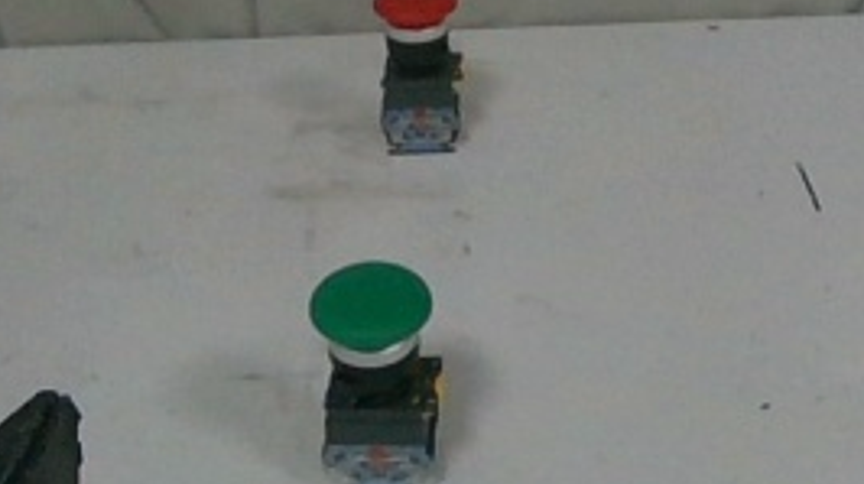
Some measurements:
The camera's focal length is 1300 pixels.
Q: Judging by the image, how wide do you think the green button is?
[1] 0.077 meters [2] 0.018 meters [3] 0.037 meters
A: 3
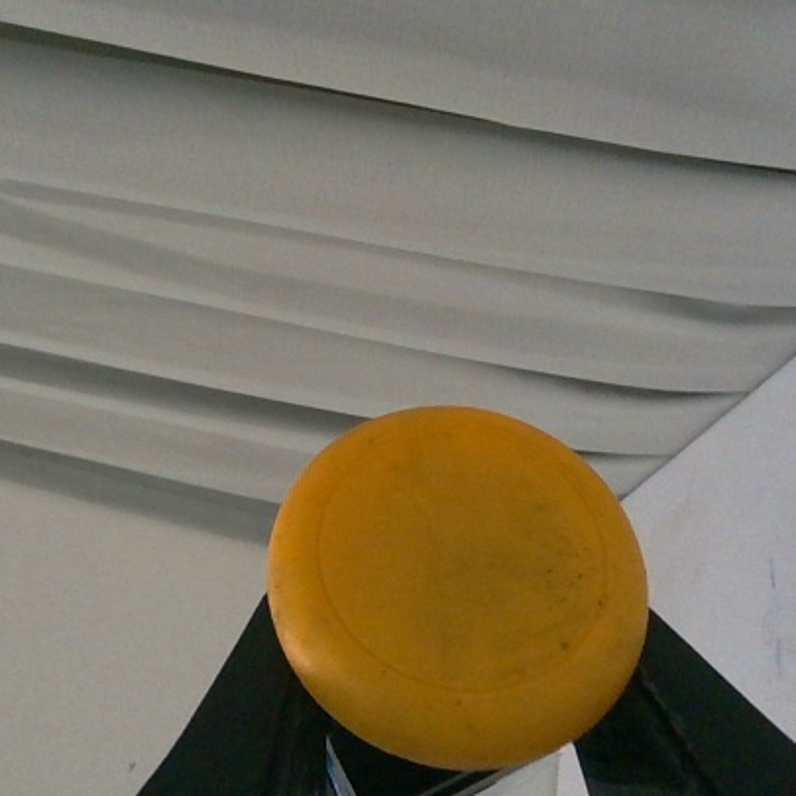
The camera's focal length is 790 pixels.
Q: Judging by the image, how wide do you think the yellow button is?
[1] 0.126 meters [2] 0.035 meters [3] 0.066 meters [4] 0.238 meters
A: 2
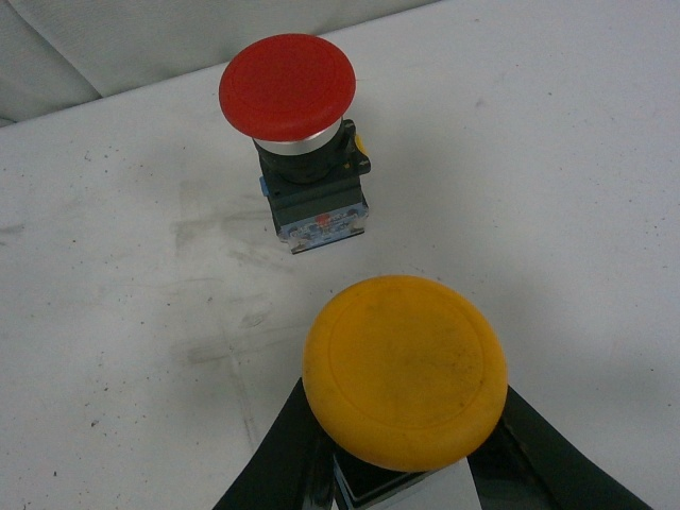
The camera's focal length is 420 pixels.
Q: Judging by the image, how wide do you think the smaller red button at x=289, y=85 is?
[1] 0.038 meters [2] 0.025 meters
A: 1
